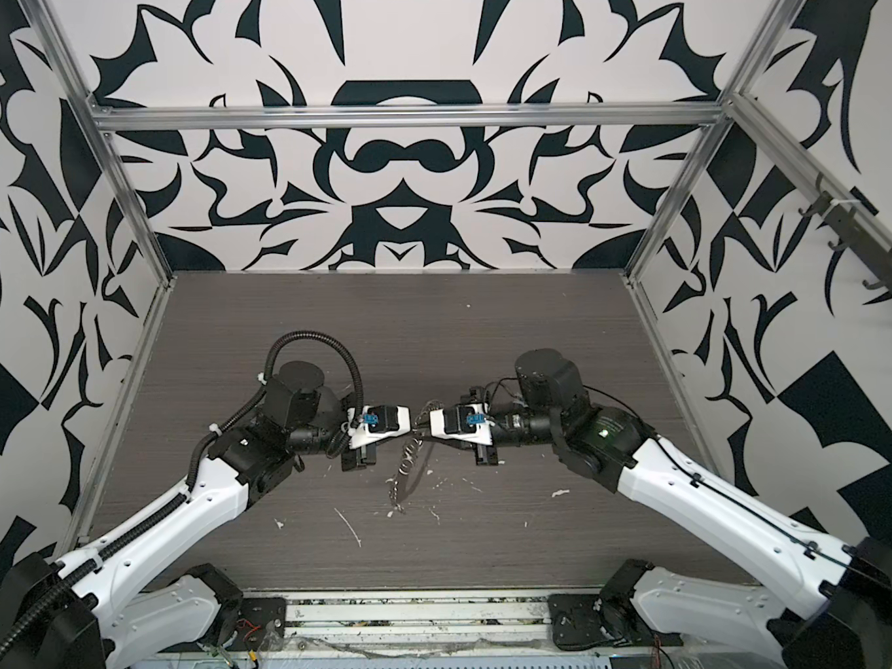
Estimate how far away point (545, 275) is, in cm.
125.4
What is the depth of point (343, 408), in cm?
70.3
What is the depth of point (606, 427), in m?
0.554
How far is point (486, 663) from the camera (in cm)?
72.7
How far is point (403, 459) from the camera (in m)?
0.711
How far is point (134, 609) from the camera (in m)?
0.531
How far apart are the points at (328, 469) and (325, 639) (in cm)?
26.6
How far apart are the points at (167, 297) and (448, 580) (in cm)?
90.1
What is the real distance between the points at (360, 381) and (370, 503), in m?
0.383
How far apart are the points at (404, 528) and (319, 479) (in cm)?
17.5
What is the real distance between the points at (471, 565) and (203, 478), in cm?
49.9
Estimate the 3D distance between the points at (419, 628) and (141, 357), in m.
0.811
